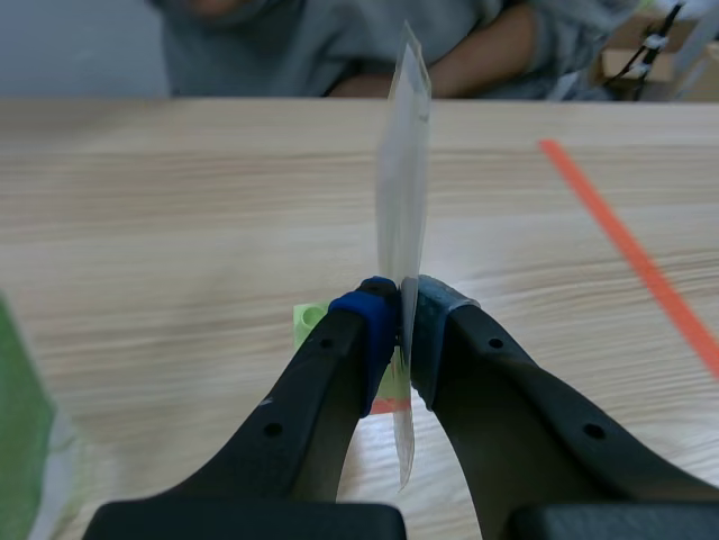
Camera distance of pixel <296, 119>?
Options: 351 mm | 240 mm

351 mm

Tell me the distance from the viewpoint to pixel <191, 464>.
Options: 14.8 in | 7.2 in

7.2 in

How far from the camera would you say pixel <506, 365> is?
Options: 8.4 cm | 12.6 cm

8.4 cm

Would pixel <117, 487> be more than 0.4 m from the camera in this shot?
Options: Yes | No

No

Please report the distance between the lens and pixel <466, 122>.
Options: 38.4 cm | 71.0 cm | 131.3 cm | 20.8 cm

38.4 cm

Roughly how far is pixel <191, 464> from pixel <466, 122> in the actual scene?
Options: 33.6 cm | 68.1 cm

33.6 cm

